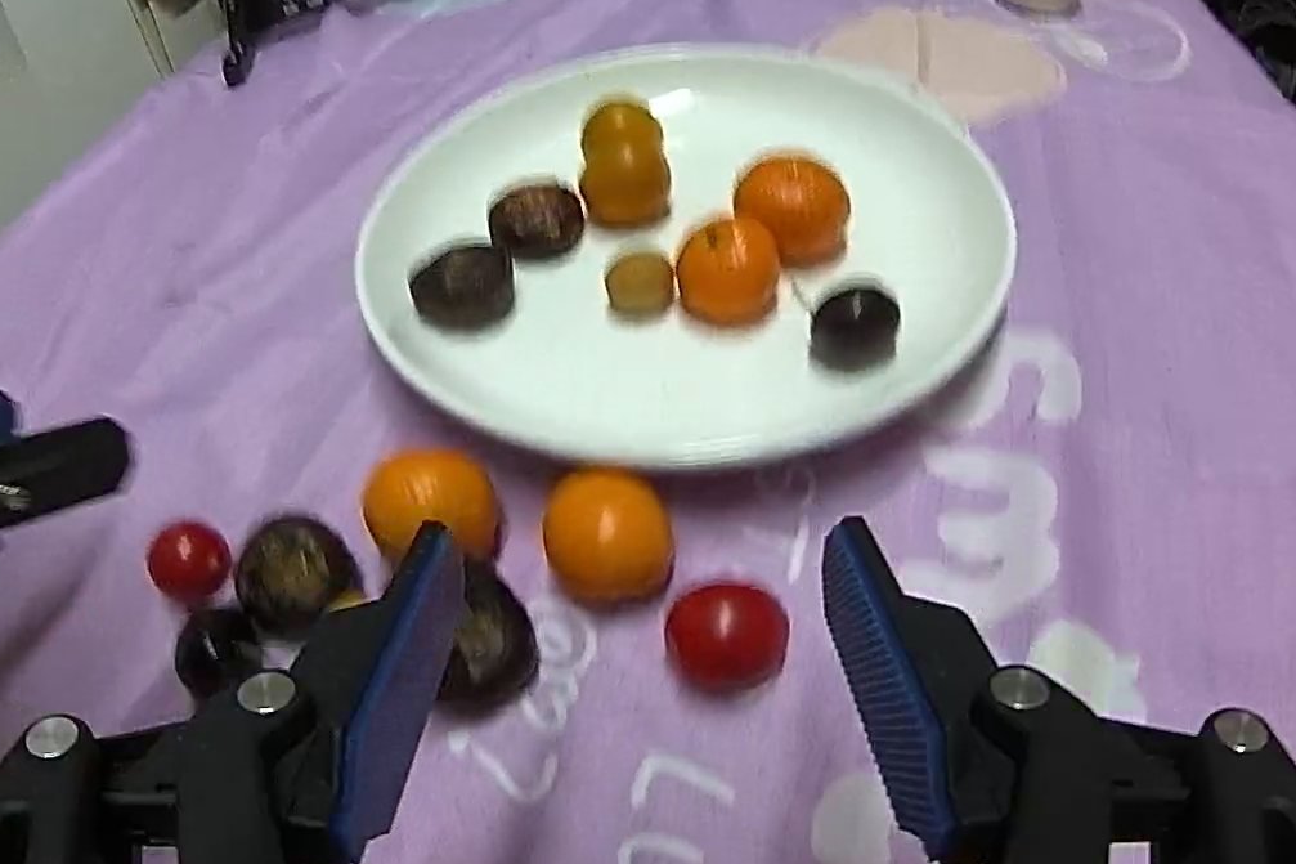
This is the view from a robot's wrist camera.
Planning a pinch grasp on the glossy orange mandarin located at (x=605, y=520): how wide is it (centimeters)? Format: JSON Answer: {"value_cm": 3.6}
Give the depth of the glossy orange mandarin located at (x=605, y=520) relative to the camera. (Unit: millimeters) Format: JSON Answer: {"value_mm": 208}
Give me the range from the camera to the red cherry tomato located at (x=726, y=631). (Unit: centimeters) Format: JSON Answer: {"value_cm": 18.5}
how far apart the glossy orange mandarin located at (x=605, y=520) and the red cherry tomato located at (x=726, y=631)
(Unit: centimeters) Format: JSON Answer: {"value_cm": 4.5}
